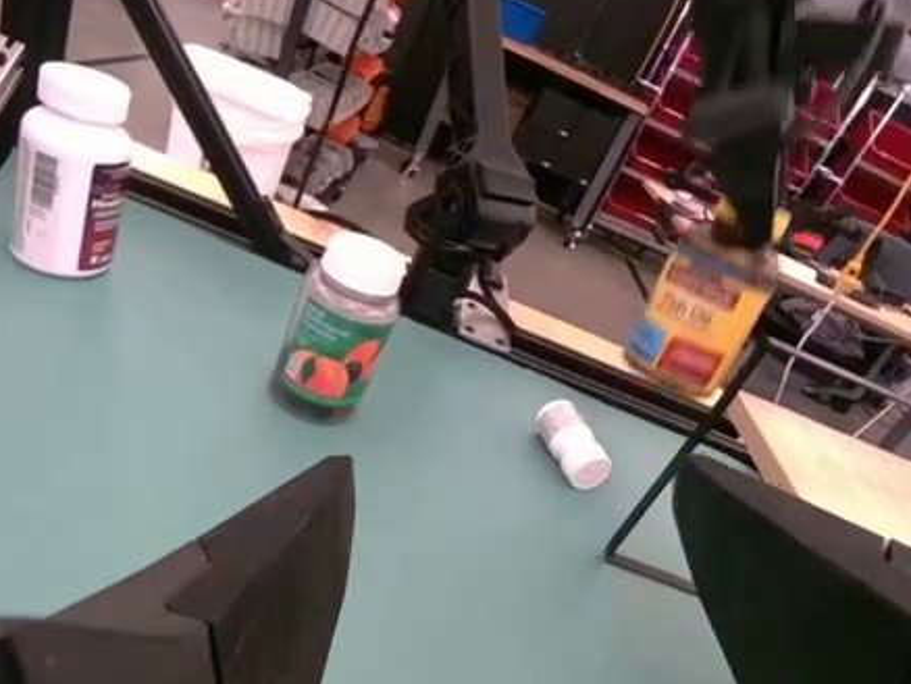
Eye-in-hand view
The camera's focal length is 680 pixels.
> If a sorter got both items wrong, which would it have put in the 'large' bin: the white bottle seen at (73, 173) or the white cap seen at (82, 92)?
The white cap.
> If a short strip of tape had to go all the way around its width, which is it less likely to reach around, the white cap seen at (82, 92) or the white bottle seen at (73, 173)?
The white bottle.
